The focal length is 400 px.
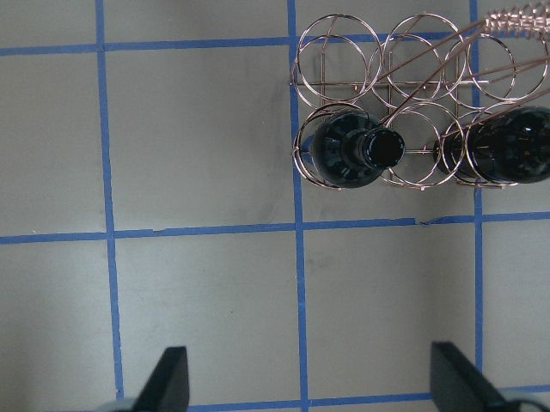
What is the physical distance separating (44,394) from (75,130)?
352 millimetres

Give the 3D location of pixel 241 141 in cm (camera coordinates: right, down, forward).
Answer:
(-5.0, -8.0, 51.2)

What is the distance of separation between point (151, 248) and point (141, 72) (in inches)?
8.87

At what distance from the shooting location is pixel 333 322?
20.79 inches

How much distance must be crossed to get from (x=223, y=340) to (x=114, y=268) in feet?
0.558

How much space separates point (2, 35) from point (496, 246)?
0.694 m

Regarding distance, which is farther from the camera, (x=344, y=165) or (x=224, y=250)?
(x=224, y=250)

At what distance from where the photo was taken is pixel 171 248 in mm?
517

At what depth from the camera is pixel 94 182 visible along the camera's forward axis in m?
0.509

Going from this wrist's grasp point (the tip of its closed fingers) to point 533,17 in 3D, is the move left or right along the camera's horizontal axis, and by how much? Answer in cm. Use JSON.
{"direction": "right", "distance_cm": 11.6}

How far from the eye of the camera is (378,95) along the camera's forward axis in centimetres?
50.0

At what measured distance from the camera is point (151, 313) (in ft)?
1.708

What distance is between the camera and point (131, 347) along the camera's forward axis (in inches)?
20.55

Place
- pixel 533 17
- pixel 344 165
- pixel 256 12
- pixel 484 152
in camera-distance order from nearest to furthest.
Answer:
pixel 533 17
pixel 344 165
pixel 484 152
pixel 256 12

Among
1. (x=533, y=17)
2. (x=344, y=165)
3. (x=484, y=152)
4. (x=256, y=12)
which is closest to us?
(x=533, y=17)

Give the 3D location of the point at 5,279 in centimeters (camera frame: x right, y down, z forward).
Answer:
(-35.6, 9.9, 51.3)

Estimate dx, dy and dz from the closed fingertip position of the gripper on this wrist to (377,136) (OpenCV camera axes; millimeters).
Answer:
(53, -104, 102)

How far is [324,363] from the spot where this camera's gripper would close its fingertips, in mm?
405

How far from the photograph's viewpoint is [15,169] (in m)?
0.506

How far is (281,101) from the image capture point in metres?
0.510

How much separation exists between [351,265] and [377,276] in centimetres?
3.8

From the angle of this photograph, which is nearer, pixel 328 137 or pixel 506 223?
pixel 328 137

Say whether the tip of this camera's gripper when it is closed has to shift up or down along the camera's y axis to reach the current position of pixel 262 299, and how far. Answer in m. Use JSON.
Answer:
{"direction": "down", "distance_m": 0.068}

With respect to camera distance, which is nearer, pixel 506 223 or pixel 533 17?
pixel 533 17

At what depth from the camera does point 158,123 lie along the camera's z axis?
50.7 cm

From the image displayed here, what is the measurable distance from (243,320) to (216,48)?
35.4cm

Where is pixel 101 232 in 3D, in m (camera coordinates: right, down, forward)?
(-0.230, 0.037, 0.513)
